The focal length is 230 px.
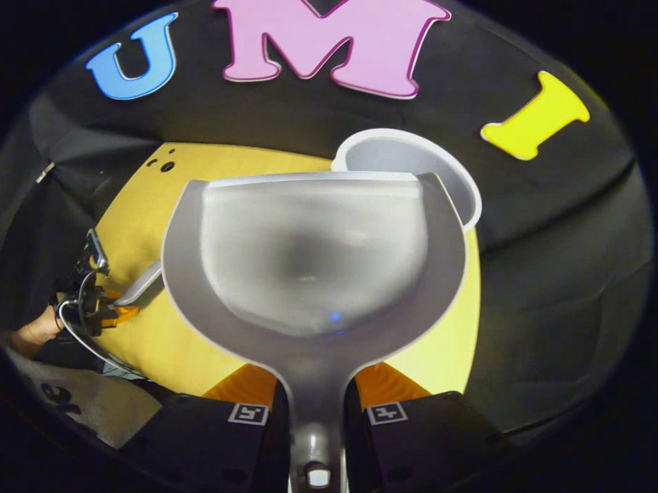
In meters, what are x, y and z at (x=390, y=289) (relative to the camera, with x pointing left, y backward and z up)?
(-0.045, -0.156, -0.035)

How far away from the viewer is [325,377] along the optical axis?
0.101m

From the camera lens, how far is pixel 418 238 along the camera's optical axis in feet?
0.545

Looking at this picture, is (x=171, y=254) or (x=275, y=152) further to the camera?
(x=275, y=152)

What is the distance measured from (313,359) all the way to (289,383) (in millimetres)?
26

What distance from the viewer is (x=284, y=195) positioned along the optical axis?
0.558ft

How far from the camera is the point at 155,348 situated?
12.62 inches

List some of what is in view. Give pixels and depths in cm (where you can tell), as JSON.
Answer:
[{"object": "bin", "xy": [417, 162]}, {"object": "dustpan", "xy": [311, 251], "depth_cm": 16.9}]

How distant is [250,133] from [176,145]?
37.0cm

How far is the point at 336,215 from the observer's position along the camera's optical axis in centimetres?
17.1

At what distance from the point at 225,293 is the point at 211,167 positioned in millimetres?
560

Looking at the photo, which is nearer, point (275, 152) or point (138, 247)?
point (138, 247)

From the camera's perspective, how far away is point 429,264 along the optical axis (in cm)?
15.4

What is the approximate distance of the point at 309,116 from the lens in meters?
0.376

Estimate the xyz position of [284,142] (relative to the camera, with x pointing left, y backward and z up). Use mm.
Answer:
(104, -492, 287)

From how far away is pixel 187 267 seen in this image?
140 millimetres

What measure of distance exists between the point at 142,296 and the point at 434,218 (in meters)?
0.524

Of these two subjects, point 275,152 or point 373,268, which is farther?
point 275,152
